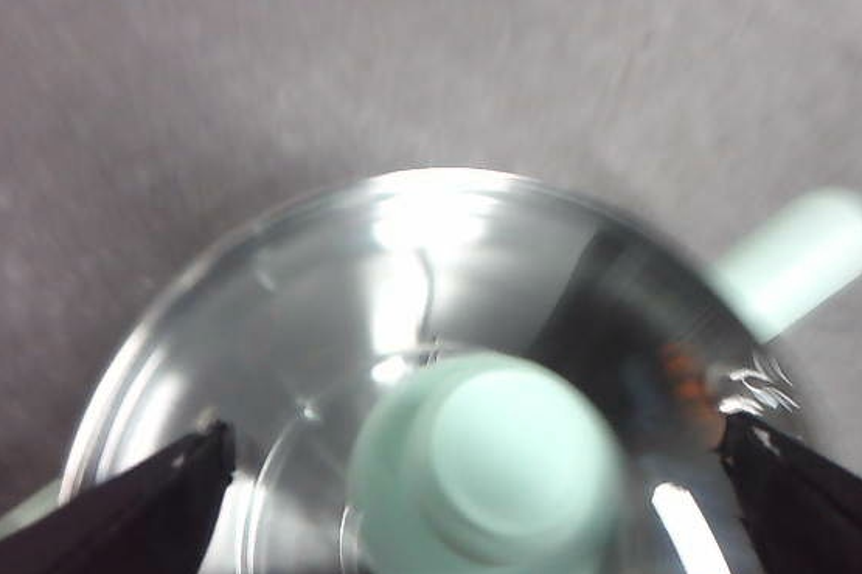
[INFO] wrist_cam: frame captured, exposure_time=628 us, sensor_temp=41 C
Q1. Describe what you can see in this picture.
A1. A shiny metal lid with a mint green knob is seen from above on a grey surface, with a mint green handle sticking out to the right and dark gripper fingers at the lower edges.

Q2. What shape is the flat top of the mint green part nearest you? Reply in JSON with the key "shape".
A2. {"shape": "round"}

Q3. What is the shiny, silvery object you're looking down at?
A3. It is a metal lid.

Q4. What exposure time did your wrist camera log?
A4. The logged exposure time was 628 us.

